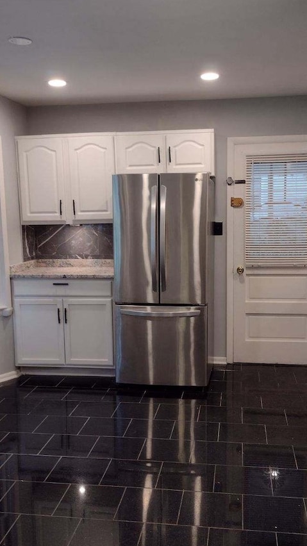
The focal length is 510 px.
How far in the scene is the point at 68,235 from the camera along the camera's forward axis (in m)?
5.22

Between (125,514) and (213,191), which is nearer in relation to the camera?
(125,514)

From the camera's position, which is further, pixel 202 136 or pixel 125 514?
pixel 202 136

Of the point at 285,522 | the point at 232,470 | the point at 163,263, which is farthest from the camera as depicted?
the point at 163,263

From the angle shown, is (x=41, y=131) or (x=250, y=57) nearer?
(x=250, y=57)

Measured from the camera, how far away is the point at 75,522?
2466 millimetres

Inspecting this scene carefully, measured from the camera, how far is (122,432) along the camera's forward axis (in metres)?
3.48

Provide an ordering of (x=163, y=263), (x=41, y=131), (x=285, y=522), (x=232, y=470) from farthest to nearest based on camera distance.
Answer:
(x=41, y=131), (x=163, y=263), (x=232, y=470), (x=285, y=522)

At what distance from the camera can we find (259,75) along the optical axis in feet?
13.0

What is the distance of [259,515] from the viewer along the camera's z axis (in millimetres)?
2496

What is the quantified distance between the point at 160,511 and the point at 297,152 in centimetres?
339

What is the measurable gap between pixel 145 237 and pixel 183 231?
322 mm

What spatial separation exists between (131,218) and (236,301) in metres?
1.40

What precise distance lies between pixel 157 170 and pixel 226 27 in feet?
6.01

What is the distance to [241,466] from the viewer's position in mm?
2972

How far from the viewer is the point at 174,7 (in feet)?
8.68

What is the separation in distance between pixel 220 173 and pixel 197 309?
1396mm

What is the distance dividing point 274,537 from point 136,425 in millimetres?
1457

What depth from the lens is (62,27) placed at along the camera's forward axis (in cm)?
291

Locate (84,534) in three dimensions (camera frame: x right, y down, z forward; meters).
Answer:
(-0.32, 1.22, 2.37)

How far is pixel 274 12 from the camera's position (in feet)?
8.94

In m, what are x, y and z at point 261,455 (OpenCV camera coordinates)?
(0.66, 1.12, 3.10)

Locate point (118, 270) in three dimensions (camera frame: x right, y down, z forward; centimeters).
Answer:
(-29, -2, 436)
